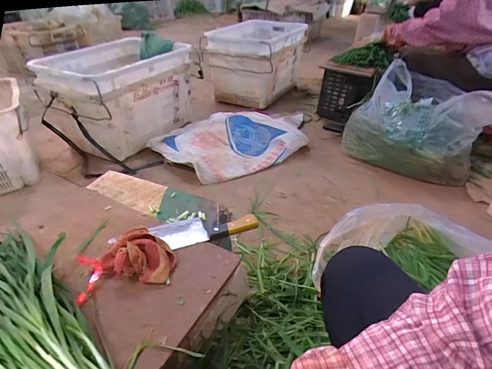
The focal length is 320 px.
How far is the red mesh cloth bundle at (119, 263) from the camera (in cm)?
51.5
